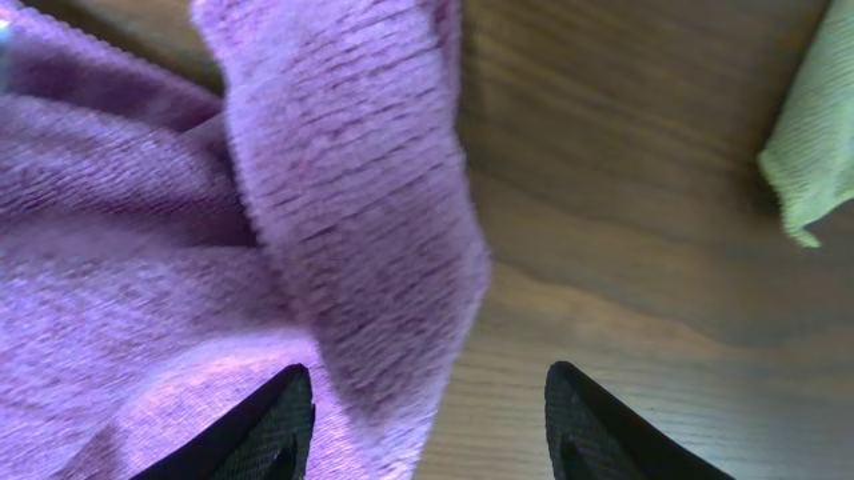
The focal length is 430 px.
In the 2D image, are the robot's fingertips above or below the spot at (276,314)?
below

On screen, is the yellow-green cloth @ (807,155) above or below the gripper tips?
above

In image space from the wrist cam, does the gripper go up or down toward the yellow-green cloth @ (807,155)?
up

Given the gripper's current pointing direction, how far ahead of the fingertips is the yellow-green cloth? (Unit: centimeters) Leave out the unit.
8.4

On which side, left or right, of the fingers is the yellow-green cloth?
right

